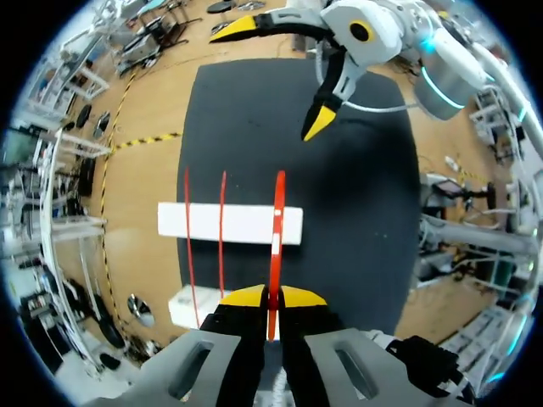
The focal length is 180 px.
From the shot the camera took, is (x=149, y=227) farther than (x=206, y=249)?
Yes

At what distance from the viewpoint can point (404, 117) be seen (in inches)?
16.10

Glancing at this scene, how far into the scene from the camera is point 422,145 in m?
1.201

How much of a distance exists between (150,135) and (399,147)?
1.686m

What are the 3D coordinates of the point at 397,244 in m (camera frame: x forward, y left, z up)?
(0.415, -0.342, -0.099)

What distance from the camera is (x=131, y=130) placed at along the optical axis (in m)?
1.171

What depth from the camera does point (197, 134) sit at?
1.336 feet

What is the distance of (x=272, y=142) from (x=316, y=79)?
249 millimetres

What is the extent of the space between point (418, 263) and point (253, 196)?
1206 millimetres

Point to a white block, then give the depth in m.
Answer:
[230, 222], 0.302 m

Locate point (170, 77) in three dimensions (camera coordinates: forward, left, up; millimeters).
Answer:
(1165, 1029, 1286)

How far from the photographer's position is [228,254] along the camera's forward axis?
0.411 m

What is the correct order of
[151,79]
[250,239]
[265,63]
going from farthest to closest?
[151,79]
[265,63]
[250,239]

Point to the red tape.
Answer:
(276, 221)

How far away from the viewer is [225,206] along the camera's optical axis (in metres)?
0.302

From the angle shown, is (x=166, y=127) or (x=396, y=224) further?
(x=166, y=127)

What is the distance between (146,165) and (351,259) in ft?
5.082

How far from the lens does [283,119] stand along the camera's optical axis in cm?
40.9

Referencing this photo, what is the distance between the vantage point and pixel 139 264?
1.195 metres
